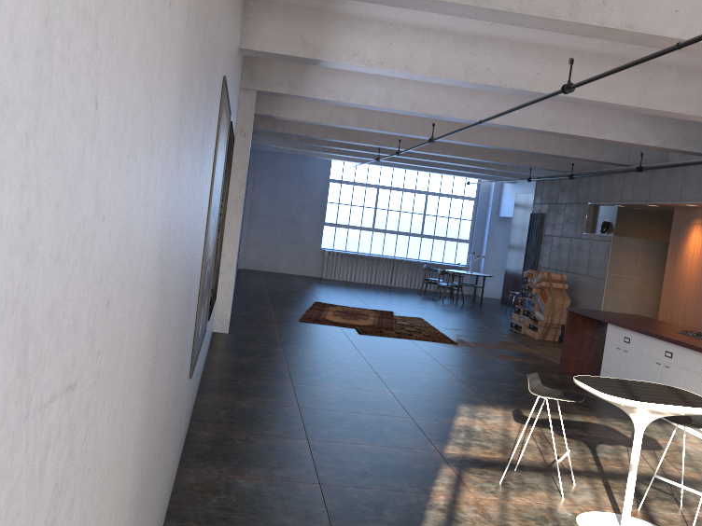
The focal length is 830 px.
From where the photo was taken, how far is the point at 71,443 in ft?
4.60

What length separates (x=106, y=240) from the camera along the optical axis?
153 cm

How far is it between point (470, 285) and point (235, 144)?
12384mm

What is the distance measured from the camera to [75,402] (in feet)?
4.57

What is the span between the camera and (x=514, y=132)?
15.0 metres

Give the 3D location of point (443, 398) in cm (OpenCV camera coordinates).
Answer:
(103, 150, 911)

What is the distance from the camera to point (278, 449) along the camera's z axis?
634 cm

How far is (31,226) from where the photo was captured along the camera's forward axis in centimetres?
97

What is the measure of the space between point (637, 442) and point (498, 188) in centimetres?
2017

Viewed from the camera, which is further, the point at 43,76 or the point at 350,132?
the point at 350,132

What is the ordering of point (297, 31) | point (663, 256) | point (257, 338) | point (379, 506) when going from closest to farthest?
point (379, 506), point (297, 31), point (257, 338), point (663, 256)

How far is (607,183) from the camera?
50.6 ft

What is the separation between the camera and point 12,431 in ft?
3.25

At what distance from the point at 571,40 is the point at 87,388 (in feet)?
26.7

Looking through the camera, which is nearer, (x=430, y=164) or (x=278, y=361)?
(x=278, y=361)

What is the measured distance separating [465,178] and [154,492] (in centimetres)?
2264

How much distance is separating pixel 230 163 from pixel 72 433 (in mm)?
9097

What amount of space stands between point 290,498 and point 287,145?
1650 cm

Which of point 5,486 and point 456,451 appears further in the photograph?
point 456,451

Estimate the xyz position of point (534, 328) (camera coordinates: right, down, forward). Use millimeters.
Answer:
(3567, 1281, 16107)

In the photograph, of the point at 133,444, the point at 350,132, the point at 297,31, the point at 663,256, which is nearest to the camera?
the point at 133,444

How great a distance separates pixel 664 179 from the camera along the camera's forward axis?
13.3 metres

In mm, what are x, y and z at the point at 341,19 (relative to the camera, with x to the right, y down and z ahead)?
(-107, -2580, 8784)
